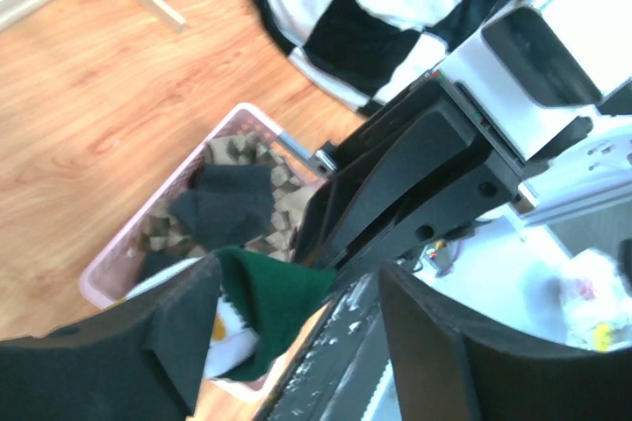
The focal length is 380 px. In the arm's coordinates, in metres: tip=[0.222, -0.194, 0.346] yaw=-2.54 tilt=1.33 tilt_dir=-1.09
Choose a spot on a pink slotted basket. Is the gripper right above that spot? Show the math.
Pink slotted basket: at (107, 281)
Going straight down, the gripper lands at: (286, 269)
Error right in the picture: about -0.066 m
Error up in the picture: about 0.054 m (measured in the arm's xy plane; from this camera angle, the point appears below the landing spot)
Picture right, in the arm's axes = (cos(yaw), sin(yaw)) = (cos(-2.54), sin(-2.54)) = (-0.824, -0.566)
Picture up, in the arm's axes = (-sin(yaw), cos(yaw)) = (0.566, -0.824)
Move = error right * picture right + error up * picture up = -0.066 * (-0.824, -0.566) + 0.054 * (0.566, -0.824) = (0.085, -0.007) m
New position = tip + move = (0.222, -0.194) + (0.085, -0.007) = (0.307, -0.201) m
Length of the move = sqrt(0.085^2 + (-0.007)^2) = 0.085 m
Lined up (within 0.02 m)? 0.085 >= 0.02, so no
